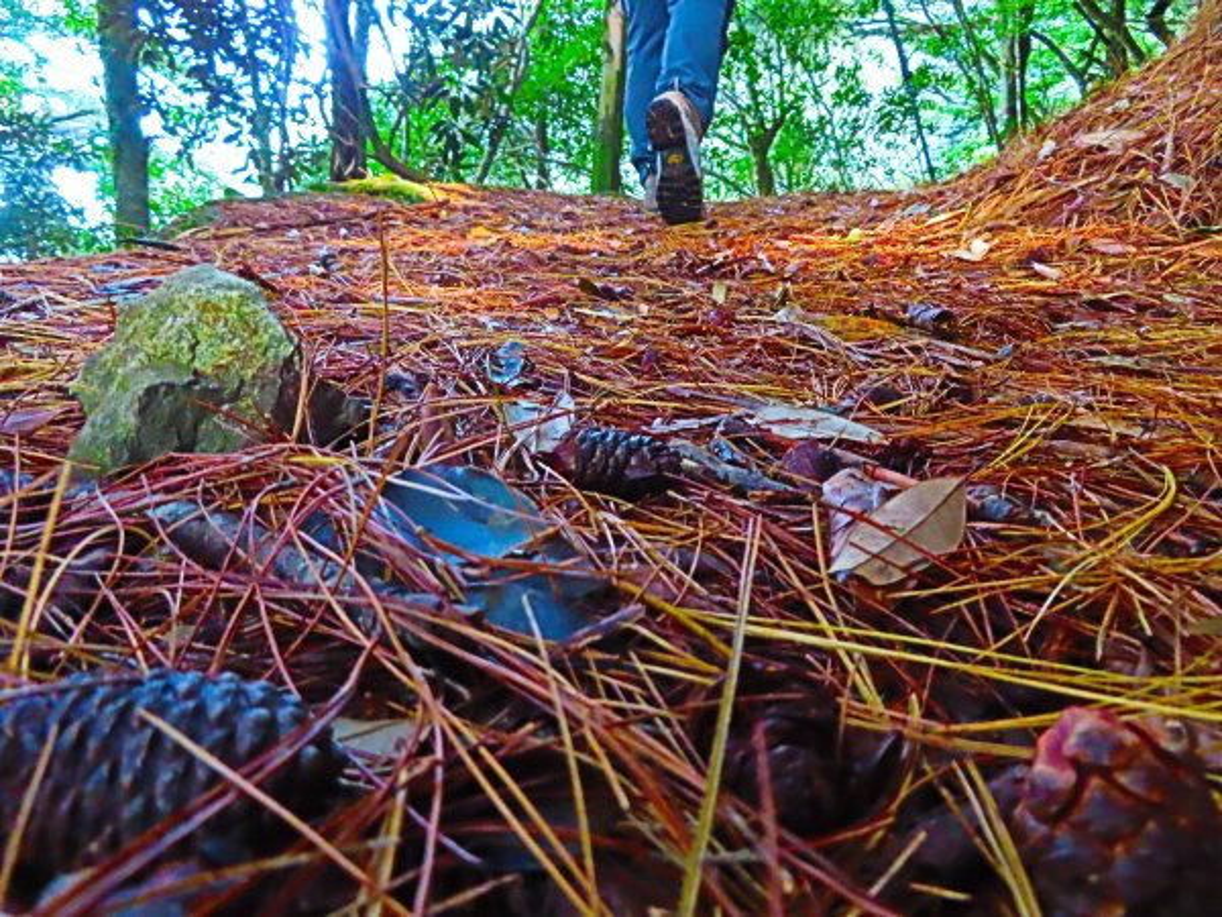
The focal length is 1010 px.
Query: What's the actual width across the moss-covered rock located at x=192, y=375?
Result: 3.9 inches
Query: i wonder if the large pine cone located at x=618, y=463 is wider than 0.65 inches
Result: yes
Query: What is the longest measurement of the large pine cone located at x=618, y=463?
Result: 2.6 inches
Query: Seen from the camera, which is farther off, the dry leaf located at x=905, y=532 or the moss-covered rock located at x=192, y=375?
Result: the moss-covered rock
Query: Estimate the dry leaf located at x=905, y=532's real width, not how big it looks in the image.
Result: 1.4 inches
